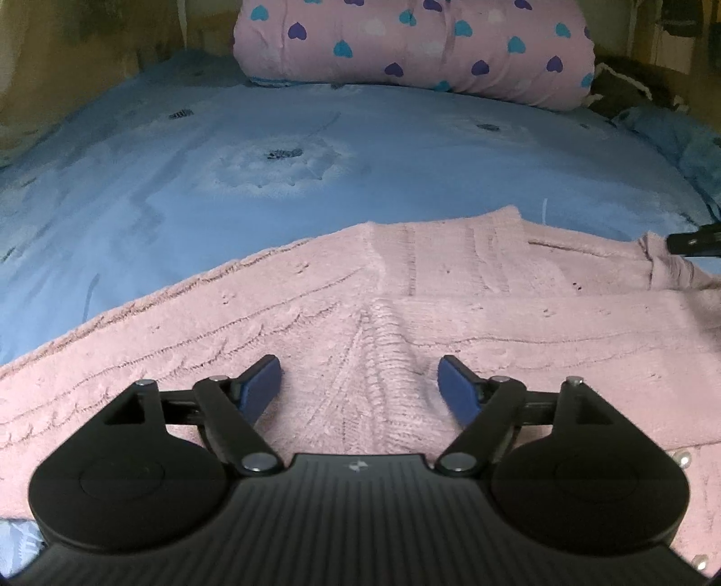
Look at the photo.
Is the camera more than 70 cm away from the spot at pixel (317, 139)? (Y/N) Answer: N
How much further away from here is the spot at pixel (523, 83) than the spot at pixel (150, 459), in centimetres? Answer: 54.5
Tell me how far into the scene the spot at pixel (472, 119) sits, measured from the camera. (in centimetres) Answer: 53.7
Need depth of the spot at pixel (237, 558) from the camera. (in centimetres) Answer: 3.5
Q: distance between the spot at pixel (317, 139) and the spot at pixel (472, 119), in centimetres? Answer: 31.1
distance from camera to the spot at pixel (357, 416), in centimetres? Answer: 14.4
